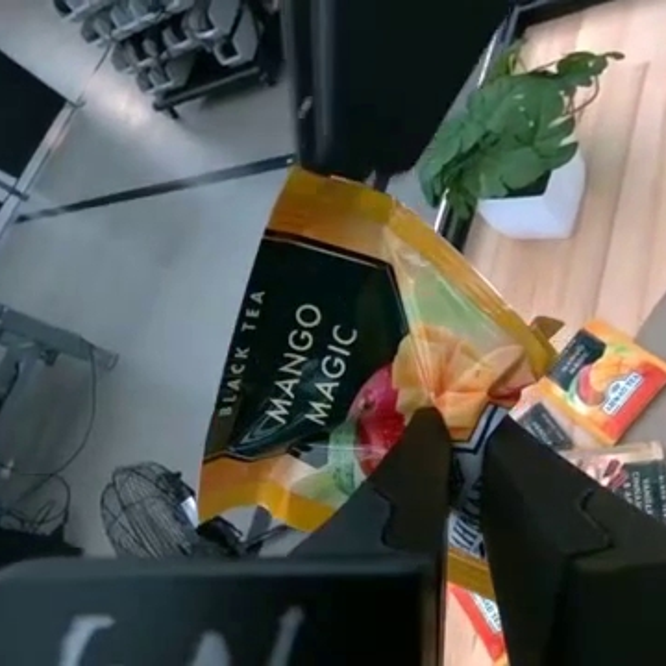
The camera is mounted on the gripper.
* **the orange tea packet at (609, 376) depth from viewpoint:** 40.3 centimetres
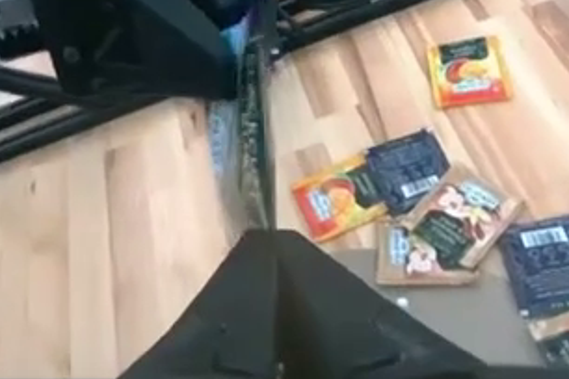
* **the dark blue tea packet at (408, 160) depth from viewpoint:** 53.1 centimetres
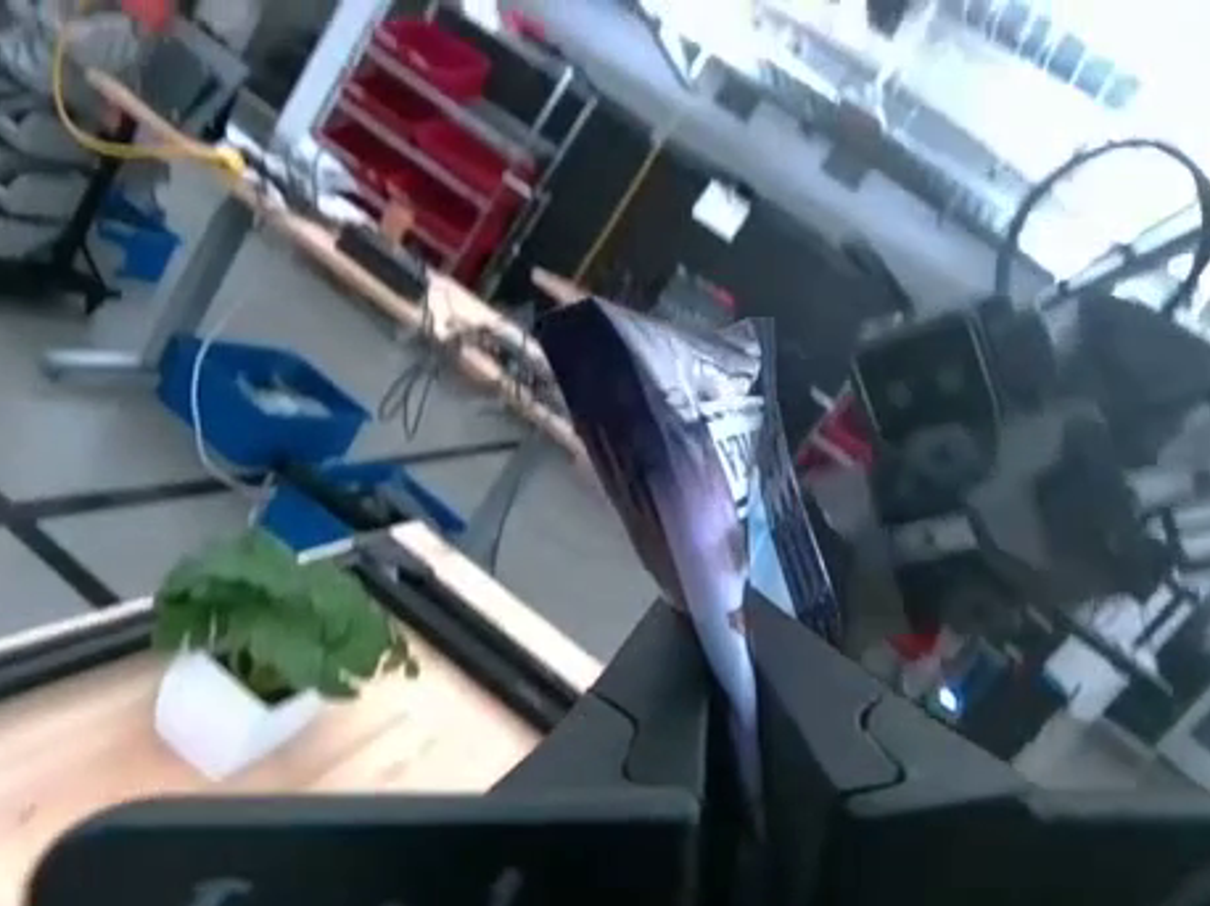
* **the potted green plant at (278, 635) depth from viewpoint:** 43.9 centimetres
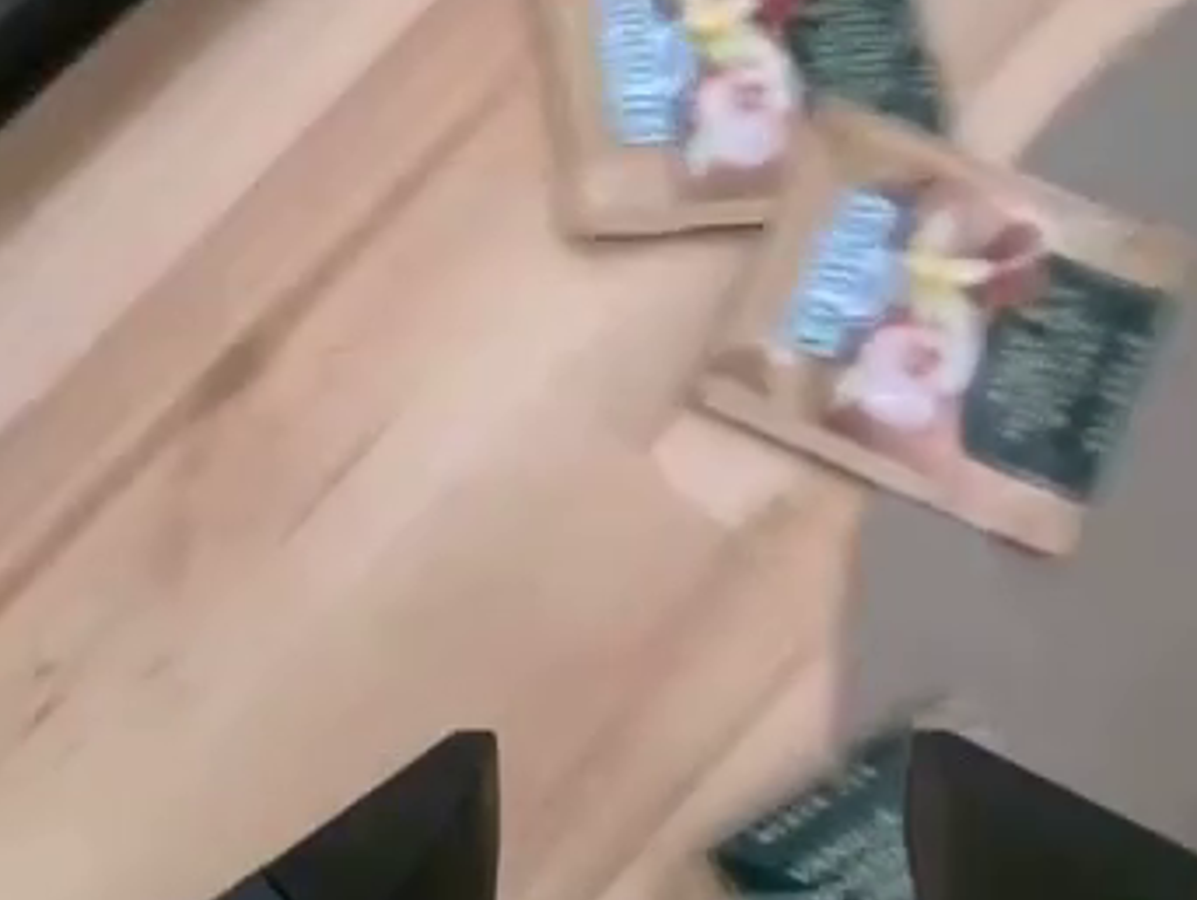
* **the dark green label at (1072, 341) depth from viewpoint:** 21.1 centimetres
